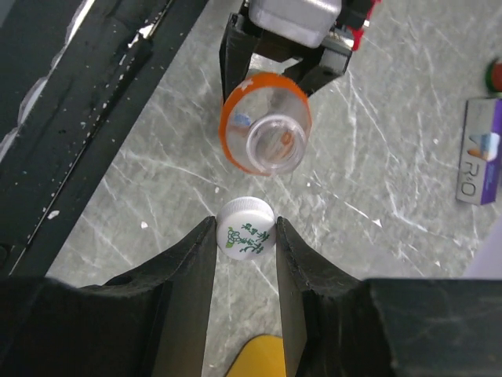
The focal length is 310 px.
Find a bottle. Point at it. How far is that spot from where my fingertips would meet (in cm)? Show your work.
Where the fingertips would meet: pixel (245, 225), depth ≈ 14.9 cm
Bottle: pixel (265, 121), depth ≈ 16.0 cm
Forward = object depth - fingertip depth = 16.0 - 14.9 = 1.1 cm
Right of the fingertips ≈ 1.0 cm
Down from the fingertips ≈ -5.2 cm
Distance = √(forward² + right² + down²) = √(1.1² + 1.0² + (-5.2)²) = 5.4 cm
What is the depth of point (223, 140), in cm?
20.1
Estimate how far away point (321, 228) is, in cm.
50.2
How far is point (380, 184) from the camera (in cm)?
52.2
